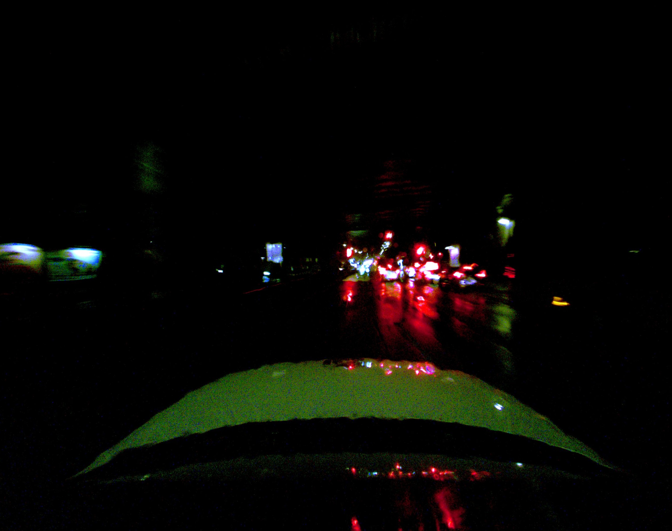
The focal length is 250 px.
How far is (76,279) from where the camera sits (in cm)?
2065

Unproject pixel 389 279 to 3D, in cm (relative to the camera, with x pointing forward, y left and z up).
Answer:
(2306, -445, -138)

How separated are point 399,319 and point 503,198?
1191 cm

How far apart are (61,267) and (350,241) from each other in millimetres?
32694

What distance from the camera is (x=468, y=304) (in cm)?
977

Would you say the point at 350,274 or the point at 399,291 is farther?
the point at 350,274

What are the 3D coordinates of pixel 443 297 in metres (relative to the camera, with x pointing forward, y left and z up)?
(11.89, -4.89, -1.55)

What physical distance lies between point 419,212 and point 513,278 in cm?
1104

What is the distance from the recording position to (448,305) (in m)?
9.48

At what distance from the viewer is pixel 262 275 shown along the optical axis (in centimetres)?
2293

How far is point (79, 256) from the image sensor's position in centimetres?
2099

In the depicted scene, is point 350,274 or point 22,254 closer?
point 22,254

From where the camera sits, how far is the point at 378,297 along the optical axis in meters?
11.6

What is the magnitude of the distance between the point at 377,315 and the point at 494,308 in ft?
14.8

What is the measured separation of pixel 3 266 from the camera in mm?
16560

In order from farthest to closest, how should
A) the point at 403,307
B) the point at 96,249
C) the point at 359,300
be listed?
the point at 96,249 > the point at 359,300 > the point at 403,307

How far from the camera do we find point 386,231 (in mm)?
28001

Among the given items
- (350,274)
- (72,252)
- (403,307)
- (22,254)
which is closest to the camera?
(403,307)

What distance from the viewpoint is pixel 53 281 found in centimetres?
1919

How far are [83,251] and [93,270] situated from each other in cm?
180

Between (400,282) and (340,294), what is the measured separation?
10891 millimetres

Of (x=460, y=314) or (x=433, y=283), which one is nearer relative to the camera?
(x=460, y=314)

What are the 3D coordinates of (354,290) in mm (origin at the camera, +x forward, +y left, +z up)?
(15882, -852, -1617)
